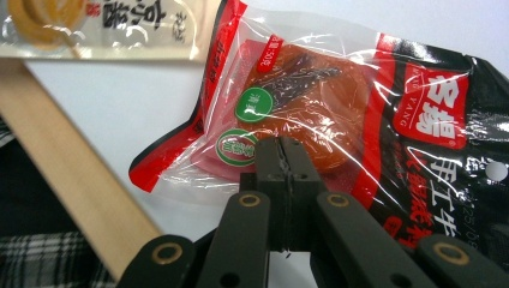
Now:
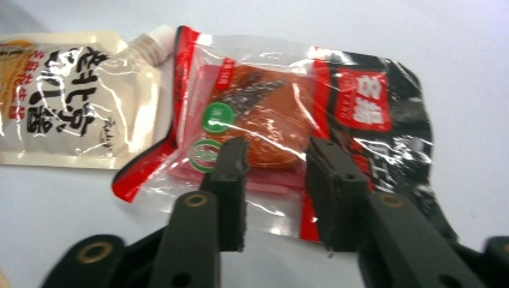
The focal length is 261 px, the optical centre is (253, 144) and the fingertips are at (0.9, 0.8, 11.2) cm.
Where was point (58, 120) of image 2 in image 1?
[132, 15]
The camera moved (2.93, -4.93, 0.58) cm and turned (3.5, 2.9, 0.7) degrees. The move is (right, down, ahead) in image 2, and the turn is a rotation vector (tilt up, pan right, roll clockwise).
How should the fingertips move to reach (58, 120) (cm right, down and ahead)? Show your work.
Same point in image 1: (132, 15)
Lens distortion: small
With the camera's turn undone = (132, 15) rotated by (-3.5, -2.9, -0.7) degrees = (118, 33)
Shift in y = 33 - 120 = -87 px
Pixels from centre = 33 - 144 = -111 px
Depth = (focal length · move down - pixels from centre · move ahead) / shift = (261 · (-4.93) - (-111) · 0.58) / (-87) = (-1286.73 - (-64.38)) / (-87) = -1222.35 / (-87) = 14.0 cm
Right of the camera = (x - centre x) · depth / focal length = (58 - 253) · 14.0 / 261 = -10.5 cm
Down from the camera = (y - centre y) · depth / focal length = (120 - 144) · 14.0 / 261 = -1.3 cm
From the fingertips = (right, down, depth) - fingertips = (-10.5, -1.3, 14.0) - (0.9, 0.8, 11.2) = (-11.4, -2.1, 2.8) cm
Would closing now pinch that exact spot? no
